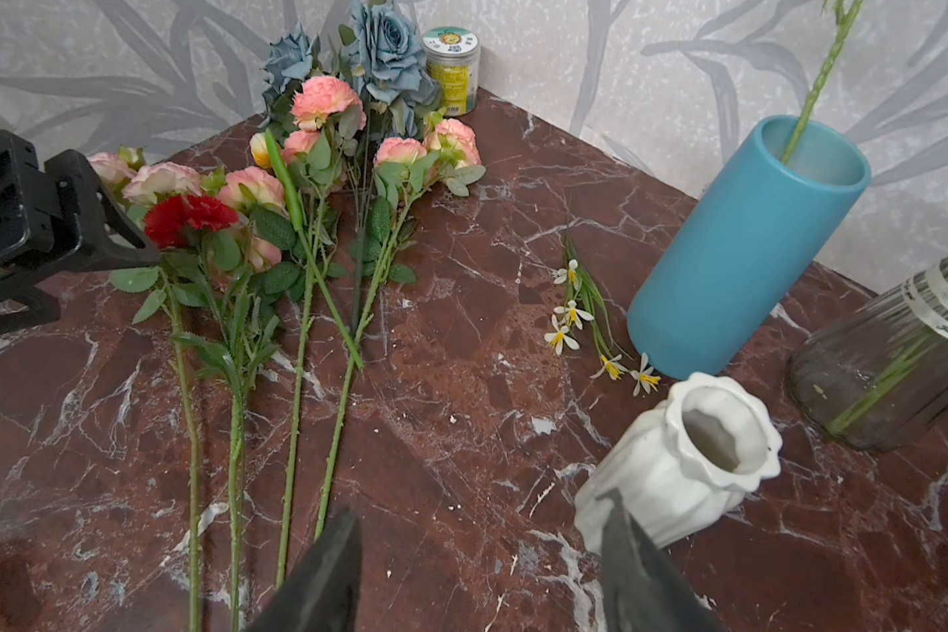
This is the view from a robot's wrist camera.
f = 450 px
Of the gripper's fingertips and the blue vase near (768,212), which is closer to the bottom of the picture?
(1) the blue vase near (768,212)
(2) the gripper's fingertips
2
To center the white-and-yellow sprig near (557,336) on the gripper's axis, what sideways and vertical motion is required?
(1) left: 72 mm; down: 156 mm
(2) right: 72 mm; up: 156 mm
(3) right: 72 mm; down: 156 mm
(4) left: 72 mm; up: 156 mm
3
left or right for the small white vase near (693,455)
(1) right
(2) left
1
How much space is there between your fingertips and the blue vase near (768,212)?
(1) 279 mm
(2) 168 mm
1
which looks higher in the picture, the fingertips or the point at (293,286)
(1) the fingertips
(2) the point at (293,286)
2
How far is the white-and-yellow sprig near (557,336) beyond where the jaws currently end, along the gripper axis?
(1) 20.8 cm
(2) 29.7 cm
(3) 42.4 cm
2
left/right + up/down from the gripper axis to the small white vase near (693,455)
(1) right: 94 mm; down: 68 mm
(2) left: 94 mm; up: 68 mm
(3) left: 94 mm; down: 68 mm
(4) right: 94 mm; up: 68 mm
1
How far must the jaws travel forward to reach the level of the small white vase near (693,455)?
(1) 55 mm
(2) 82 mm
2
